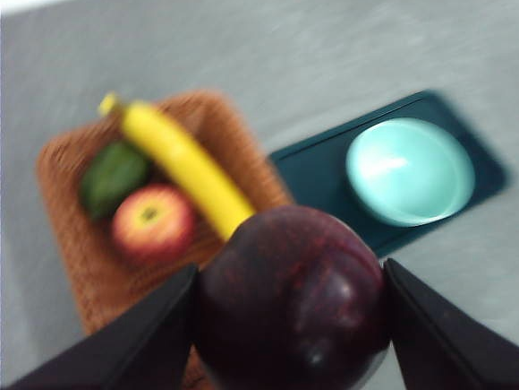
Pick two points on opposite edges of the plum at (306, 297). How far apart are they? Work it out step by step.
Physical size ≈ 4.8 cm
Endpoints: (199, 297), (383, 297)
Apparent size = 383 − 199 = 184 px
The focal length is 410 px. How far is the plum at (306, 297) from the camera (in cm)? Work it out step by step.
Distance from the camera = focal length × physical size / apparent size = 410 × 4.8 / 184 = 10.7 cm
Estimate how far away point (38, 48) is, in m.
0.531
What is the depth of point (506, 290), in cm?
43.3
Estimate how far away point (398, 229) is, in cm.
45.6
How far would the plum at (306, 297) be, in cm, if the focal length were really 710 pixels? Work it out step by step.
Distance from the camera = focal length × physical size / apparent size = 710 × 4.8 / 184 = 18.5 cm
